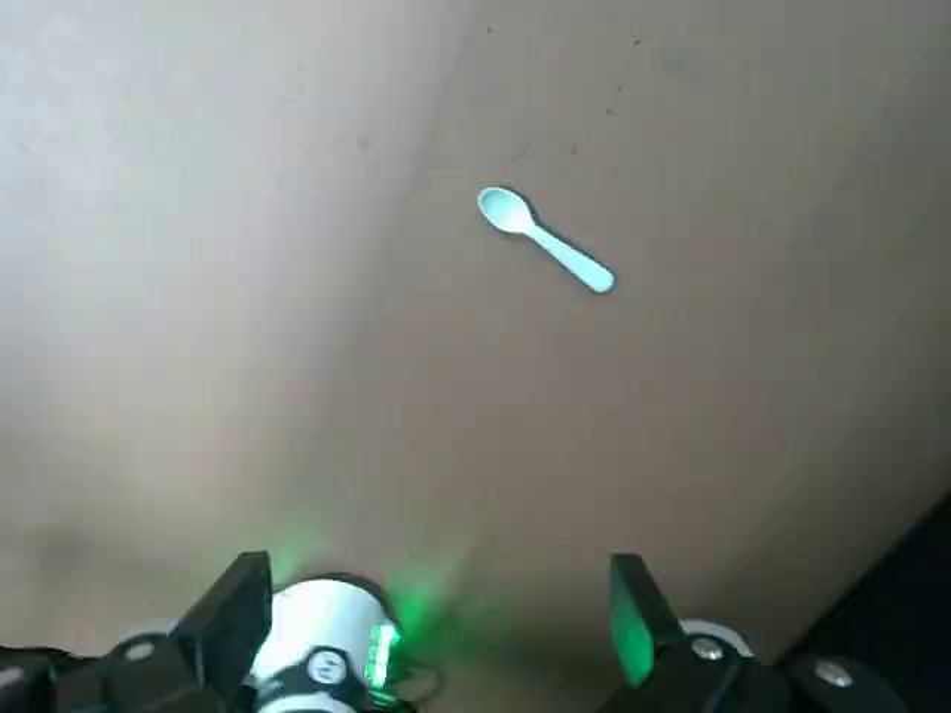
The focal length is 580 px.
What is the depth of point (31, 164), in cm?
47.8
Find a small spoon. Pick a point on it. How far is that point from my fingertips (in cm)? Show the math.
Where the fingertips would meet: pixel (445, 560), depth ≈ 15.6 cm
Small spoon: pixel (543, 236), depth ≈ 53.3 cm
Ahead = object depth − fingertip depth = 53.3 − 15.6 = 37.7 cm
Right of the fingertips ≈ 6.9 cm
Down from the fingertips ≈ -16.8 cm
Straight-line distance = √(ahead² + right² + down²) = √(37.7² + 6.9² + (-16.8)²) = 41.8 cm
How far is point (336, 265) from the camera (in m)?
0.535
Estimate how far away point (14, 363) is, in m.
0.560
